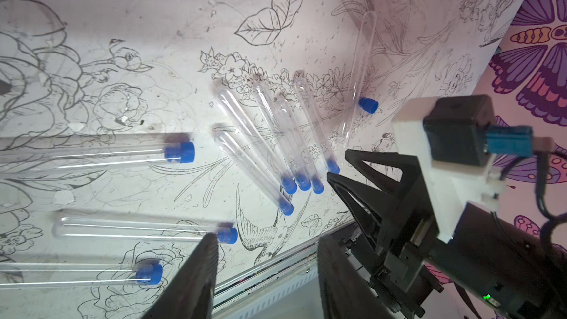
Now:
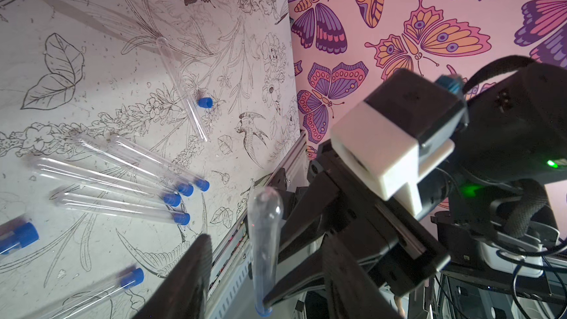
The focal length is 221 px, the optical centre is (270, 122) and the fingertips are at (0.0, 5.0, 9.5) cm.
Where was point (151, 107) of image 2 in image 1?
[322, 83]
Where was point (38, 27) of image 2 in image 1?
out of view
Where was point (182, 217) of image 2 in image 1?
[287, 205]
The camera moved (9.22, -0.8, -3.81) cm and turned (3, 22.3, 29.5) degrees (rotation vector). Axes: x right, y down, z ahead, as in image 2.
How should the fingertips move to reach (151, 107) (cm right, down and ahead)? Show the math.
Match in image 1: (322, 83)
Lens distortion: small
Corrected for the turn = (322, 83) rotated by (-3, -22.3, -29.5) degrees = (215, 96)
Parallax in x = 215 - 151 = 64 px
Pixels from centre = 215 - 270 = -55 px
Depth = (focal length * move right - pixels from centre * move ahead) / parallax = (221 * 9.22 - (-55) * (-3.81)) / 64 = (2037.62 - 209.55) / 64 = 1828.07 / 64 = 28.6 cm
Right of the camera = (x - centre x) * depth / focal length = (151 - 270) * 28.6 / 221 = -15.4 cm
Down from the camera = (y - centre y) * depth / focal length = (107 - 122) * 28.6 / 221 = -1.9 cm
From the fingertips = (right, down, depth) - fingertips = (-15.4, -1.9, 28.6) - (0.0, 5.0, 9.5) = (-15.4, -6.9, 19.1) cm
If I closed now, would that point be between the fingertips? no
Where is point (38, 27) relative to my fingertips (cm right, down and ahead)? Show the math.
Match in image 1: out of view, so can't triangulate
Depth by eye ~ 18.6 cm
Right of the camera ~ -19.6 cm
Down from the camera ~ -7.5 cm
From the fingertips = (right, down, depth) - fingertips = (-19.6, -7.5, 18.6) - (0.0, 5.0, 9.5) = (-19.6, -12.5, 9.1) cm
If I closed now, would that point be between the fingertips? no
